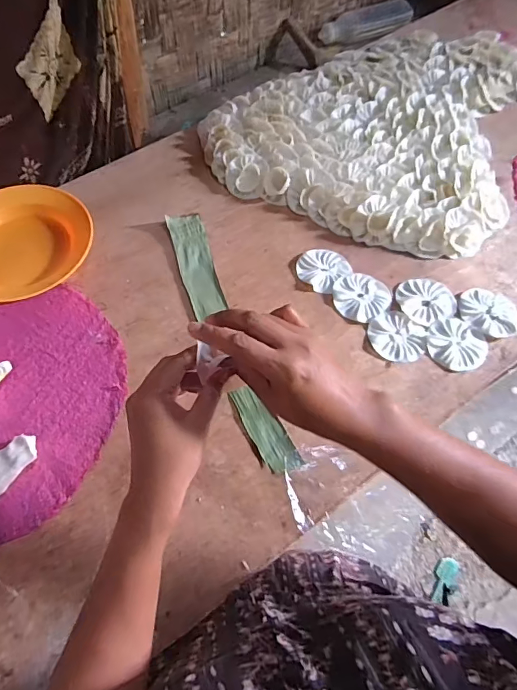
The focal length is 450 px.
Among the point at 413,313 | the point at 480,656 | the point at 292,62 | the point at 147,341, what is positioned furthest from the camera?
the point at 292,62

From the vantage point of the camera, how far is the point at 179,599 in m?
0.475

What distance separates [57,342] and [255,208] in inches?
14.86

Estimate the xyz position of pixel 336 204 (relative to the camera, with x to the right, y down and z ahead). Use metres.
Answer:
(0.115, -0.221, 0.712)

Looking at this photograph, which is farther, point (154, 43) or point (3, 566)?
point (154, 43)

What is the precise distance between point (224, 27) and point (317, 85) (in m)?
0.254

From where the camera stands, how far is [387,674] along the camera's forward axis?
27.3cm

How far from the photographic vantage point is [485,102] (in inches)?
33.74

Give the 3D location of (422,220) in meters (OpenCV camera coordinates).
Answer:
(0.237, -0.189, 0.702)

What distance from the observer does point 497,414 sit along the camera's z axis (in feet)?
5.274

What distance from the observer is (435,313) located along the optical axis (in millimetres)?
667

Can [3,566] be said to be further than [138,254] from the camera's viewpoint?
No

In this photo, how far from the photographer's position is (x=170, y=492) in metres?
0.359

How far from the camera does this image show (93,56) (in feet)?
2.013

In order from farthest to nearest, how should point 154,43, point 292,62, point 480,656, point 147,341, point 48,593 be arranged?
point 292,62, point 154,43, point 147,341, point 48,593, point 480,656

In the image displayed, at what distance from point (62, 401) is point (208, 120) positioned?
54.7 cm

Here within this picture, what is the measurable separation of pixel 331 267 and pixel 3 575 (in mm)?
571

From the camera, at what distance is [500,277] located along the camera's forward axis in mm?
710

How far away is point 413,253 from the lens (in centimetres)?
70.9

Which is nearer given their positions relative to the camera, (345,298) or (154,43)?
(345,298)

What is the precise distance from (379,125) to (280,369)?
0.628 metres

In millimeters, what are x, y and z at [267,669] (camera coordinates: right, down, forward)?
(3, 201, 294)

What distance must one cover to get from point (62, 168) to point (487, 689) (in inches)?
31.67
